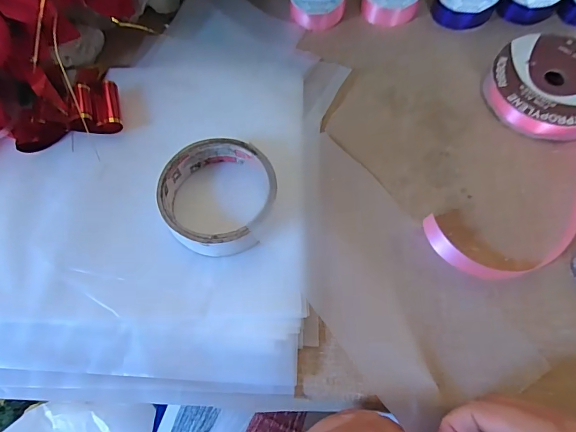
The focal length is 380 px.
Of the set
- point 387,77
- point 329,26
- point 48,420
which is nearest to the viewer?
point 387,77

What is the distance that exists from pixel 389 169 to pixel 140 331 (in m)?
0.223

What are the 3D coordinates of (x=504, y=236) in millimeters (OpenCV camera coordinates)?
(157, 16, 294)

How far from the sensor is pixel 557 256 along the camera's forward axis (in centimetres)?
28.6

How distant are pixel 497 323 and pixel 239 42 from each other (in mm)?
319

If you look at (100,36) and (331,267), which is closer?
(331,267)

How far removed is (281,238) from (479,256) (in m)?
0.144

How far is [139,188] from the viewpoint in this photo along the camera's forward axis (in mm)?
298

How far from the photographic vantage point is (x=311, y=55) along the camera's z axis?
0.369m

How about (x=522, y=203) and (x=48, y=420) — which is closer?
(x=522, y=203)

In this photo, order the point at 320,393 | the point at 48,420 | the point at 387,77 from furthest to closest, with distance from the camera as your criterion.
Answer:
the point at 48,420, the point at 387,77, the point at 320,393

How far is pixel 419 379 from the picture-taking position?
0.812 ft

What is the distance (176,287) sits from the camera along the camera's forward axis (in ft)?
0.864

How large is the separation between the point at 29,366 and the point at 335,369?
0.686ft

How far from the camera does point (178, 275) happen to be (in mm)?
268

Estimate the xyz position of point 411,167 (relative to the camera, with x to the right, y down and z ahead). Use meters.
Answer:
(0.097, -0.037, 0.317)

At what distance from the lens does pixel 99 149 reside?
31.2 centimetres

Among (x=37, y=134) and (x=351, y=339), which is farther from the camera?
(x=37, y=134)

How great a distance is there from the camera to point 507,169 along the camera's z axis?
1.049ft

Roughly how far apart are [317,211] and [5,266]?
0.234 metres

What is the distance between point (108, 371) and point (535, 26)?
18.87 inches

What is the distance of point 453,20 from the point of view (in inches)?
15.33

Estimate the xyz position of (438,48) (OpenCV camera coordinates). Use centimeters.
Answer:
(13.7, -15.3, 37.8)
